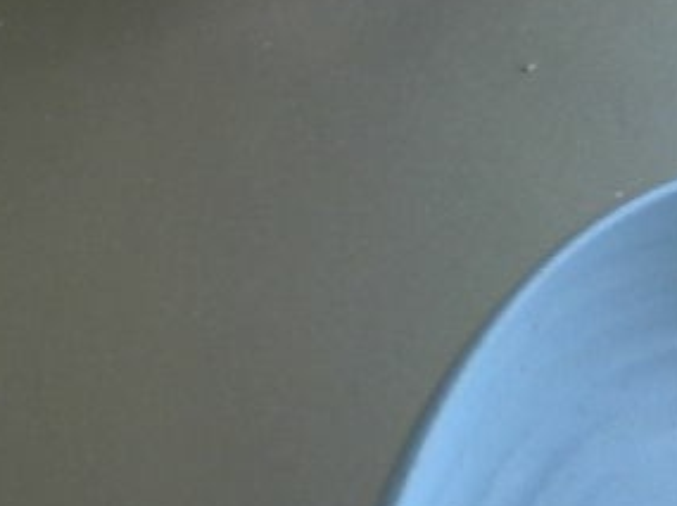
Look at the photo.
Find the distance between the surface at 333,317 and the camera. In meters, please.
0.320 meters
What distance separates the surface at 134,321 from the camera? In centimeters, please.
29.2 centimeters
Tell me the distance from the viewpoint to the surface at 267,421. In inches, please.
12.0 inches
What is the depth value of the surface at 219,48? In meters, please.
0.320 meters
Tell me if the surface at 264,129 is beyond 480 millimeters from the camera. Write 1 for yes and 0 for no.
0
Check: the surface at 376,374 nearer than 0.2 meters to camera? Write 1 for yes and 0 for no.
0
